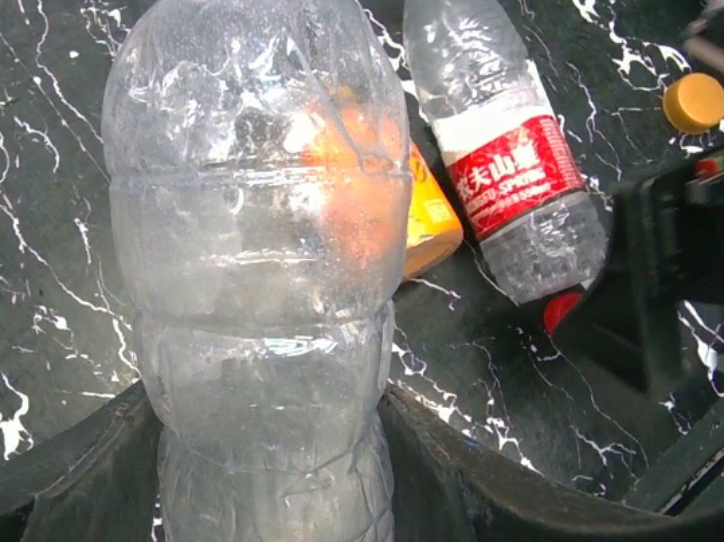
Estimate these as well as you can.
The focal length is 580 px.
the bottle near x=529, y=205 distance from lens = 31.3 cm
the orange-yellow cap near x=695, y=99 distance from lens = 39.1 cm
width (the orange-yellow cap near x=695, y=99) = 4.2 cm
